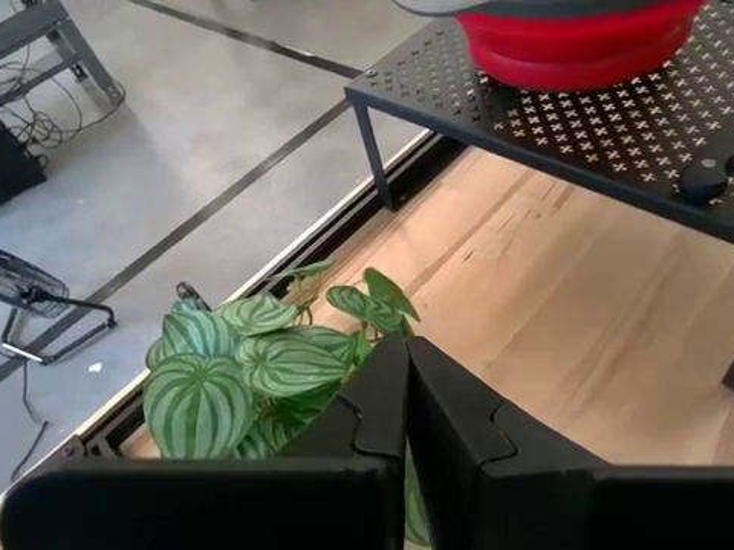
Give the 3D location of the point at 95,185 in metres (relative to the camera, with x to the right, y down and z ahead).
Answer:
(-1.273, -0.419, 2.280)

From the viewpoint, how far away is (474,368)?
367 mm

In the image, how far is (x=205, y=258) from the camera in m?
1.790

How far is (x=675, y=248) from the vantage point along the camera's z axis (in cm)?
39.1

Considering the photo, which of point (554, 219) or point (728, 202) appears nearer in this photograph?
point (728, 202)

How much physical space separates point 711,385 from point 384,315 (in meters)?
0.217

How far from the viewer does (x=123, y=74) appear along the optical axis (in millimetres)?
2984

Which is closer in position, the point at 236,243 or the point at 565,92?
the point at 565,92

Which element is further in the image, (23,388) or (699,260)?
(23,388)

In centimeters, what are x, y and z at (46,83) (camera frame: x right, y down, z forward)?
(-186.5, -111.6, 281.6)

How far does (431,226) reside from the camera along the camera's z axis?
0.463 metres

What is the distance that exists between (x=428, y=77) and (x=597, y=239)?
19.1 centimetres

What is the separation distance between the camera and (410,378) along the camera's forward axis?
0.086 meters

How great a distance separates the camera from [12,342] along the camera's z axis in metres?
1.723

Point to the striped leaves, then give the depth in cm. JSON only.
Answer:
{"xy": [231, 370], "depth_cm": 24.2}

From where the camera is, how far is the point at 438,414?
0.074 meters

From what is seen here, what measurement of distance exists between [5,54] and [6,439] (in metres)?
1.996

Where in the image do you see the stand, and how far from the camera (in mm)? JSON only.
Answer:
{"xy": [597, 129], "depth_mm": 297}

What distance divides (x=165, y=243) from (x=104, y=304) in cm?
31.7
